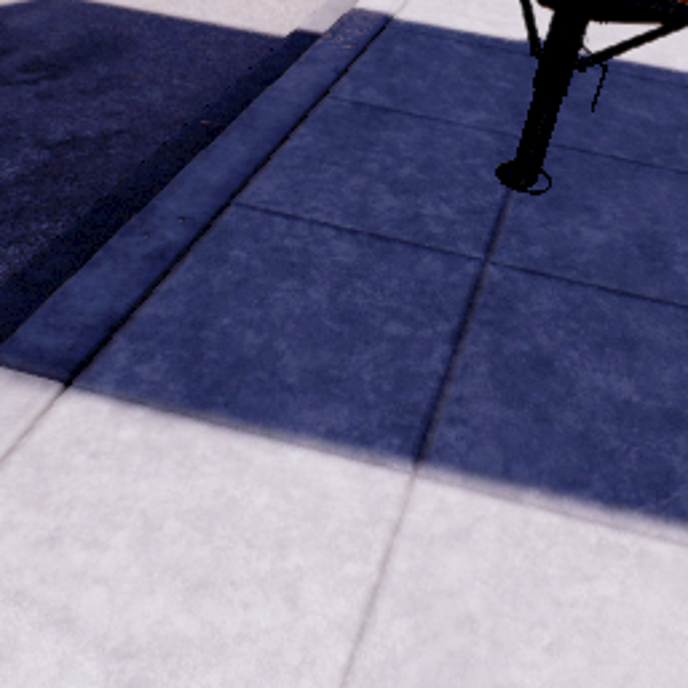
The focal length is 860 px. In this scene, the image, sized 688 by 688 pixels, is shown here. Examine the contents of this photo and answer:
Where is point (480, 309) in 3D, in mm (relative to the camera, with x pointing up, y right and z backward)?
(160, 590, -3664)

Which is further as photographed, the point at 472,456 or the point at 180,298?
the point at 180,298

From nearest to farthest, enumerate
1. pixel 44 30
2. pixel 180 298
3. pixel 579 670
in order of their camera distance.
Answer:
pixel 579 670 → pixel 180 298 → pixel 44 30

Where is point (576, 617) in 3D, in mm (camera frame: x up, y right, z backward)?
(-774, 701, -2679)

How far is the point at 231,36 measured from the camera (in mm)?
6250

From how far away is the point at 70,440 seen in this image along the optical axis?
3.14 m

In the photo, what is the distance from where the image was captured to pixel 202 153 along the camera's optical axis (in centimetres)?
445

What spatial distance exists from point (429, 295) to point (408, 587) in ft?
4.38

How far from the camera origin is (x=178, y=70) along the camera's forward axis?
577 centimetres

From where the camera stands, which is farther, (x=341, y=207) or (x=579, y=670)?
(x=341, y=207)

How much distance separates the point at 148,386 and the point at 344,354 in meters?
0.70

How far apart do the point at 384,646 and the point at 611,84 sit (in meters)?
4.11

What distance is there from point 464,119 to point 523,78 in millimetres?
782

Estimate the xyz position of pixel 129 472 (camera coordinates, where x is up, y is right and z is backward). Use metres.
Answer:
(-0.37, -0.65, -3.05)

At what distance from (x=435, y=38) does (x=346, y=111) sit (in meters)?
1.34

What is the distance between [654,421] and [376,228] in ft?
5.12

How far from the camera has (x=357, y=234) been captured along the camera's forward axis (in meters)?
4.03

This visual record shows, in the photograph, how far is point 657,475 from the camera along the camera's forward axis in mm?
3045

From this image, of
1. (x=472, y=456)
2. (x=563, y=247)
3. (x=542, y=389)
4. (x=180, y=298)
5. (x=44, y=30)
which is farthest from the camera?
(x=44, y=30)

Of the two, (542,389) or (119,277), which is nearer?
(542,389)

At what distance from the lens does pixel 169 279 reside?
375 centimetres

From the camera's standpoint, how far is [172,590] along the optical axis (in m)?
2.75

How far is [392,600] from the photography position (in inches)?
107
